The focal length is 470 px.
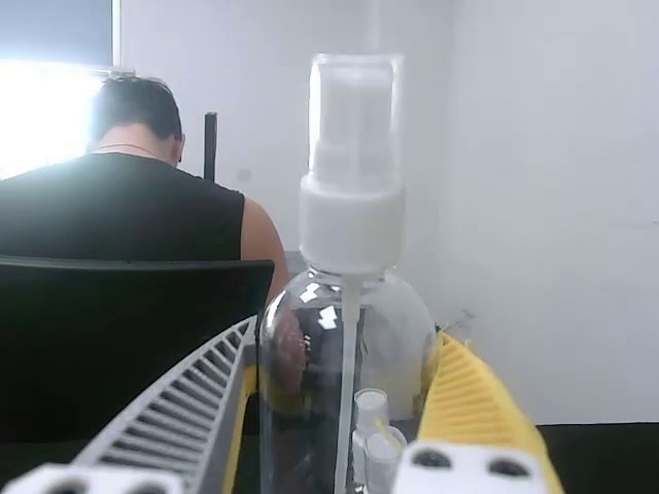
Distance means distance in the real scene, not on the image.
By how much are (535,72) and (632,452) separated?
91.9 centimetres

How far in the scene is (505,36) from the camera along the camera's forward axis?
50.20 inches

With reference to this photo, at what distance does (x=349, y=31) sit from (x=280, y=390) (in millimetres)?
1940

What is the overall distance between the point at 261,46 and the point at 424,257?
1.037 m

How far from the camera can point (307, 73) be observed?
6.103ft

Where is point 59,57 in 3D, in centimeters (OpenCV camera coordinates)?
(-99.1, -70.7, 180.4)

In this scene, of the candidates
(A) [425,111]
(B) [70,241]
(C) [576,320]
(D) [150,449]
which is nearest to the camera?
(D) [150,449]

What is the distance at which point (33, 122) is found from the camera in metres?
1.873

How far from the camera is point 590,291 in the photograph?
37.94 inches

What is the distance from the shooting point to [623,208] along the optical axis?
884 millimetres

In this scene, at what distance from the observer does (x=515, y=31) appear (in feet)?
4.038

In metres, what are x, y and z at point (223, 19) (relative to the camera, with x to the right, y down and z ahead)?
(-0.360, -0.859, 1.819)

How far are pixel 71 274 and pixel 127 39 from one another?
159.5 cm

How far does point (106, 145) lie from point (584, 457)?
0.797 m

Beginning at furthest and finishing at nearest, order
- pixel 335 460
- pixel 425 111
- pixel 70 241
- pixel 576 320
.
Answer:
pixel 425 111, pixel 576 320, pixel 70 241, pixel 335 460

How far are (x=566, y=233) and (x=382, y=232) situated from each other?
108.0 centimetres

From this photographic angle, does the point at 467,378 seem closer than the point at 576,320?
Yes

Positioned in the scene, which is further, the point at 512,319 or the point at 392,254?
the point at 512,319

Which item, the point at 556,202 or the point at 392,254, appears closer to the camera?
the point at 392,254

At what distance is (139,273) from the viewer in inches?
21.88

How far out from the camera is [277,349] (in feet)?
0.360

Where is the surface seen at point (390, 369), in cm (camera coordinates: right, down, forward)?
(1.6, 2.8, 10.3)

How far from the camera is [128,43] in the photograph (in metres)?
1.820
